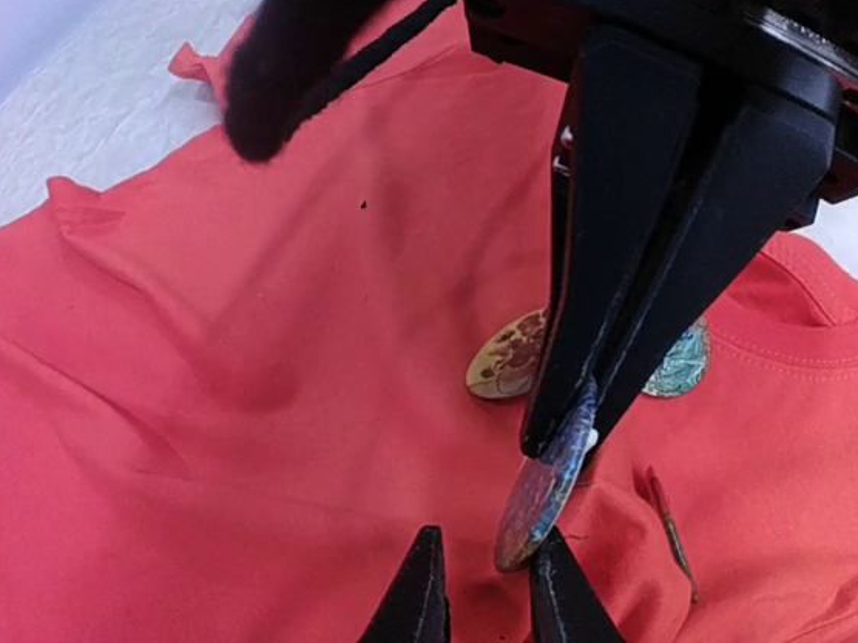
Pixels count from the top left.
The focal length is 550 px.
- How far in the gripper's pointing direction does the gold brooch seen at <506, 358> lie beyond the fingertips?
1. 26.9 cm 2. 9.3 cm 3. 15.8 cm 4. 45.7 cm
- 2. 9.3 cm
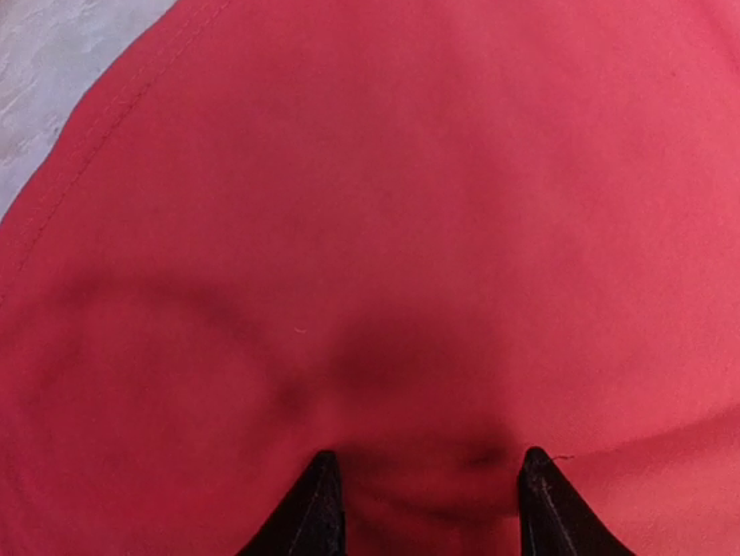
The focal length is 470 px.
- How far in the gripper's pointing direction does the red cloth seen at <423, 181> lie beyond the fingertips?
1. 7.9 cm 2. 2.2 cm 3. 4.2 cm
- 3. 4.2 cm
